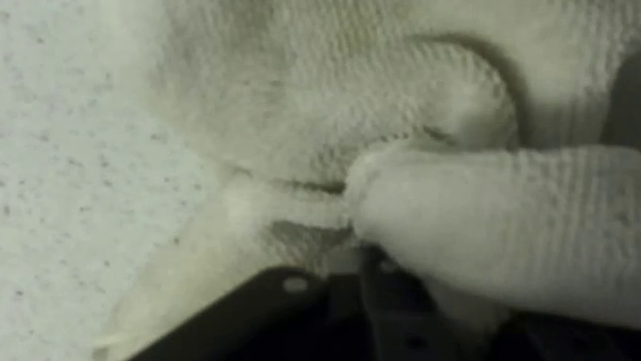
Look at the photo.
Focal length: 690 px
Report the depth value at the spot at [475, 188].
Approximately 5.0 in.
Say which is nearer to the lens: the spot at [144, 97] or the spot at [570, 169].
The spot at [570, 169] is the nearer one.
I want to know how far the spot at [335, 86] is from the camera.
It's roughly 6.3 in from the lens.
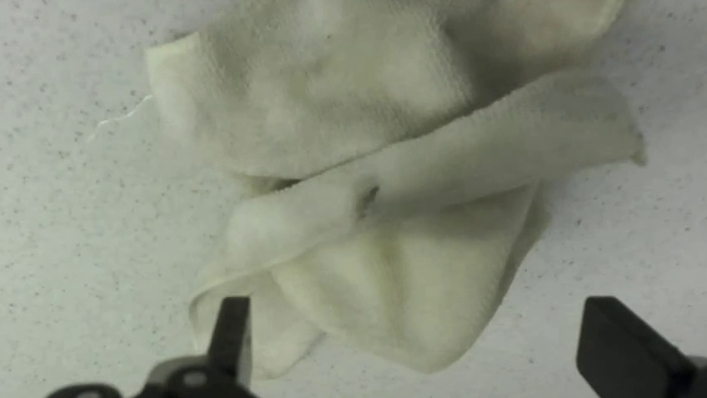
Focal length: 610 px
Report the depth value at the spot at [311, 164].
Approximately 10.7 in.
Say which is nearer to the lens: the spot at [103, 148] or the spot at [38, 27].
The spot at [38, 27] is the nearer one.
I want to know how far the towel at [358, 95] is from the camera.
It's roughly 10.0 in from the lens.
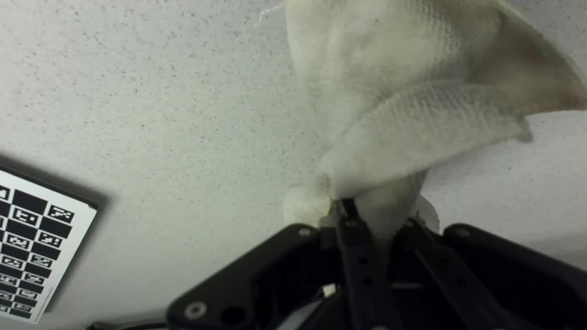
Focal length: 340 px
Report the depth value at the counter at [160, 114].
Approximately 11.5 in.
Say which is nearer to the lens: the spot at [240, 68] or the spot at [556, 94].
The spot at [556, 94] is the nearer one.
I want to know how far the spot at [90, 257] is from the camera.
It's roughly 18.4 in from the lens.
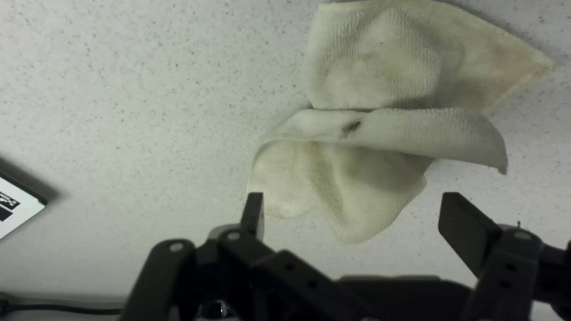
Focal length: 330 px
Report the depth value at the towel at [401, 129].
Approximately 8.8 in.
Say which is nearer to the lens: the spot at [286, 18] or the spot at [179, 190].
The spot at [286, 18] is the nearer one.
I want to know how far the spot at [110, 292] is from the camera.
It's roughly 22.2 in from the lens.
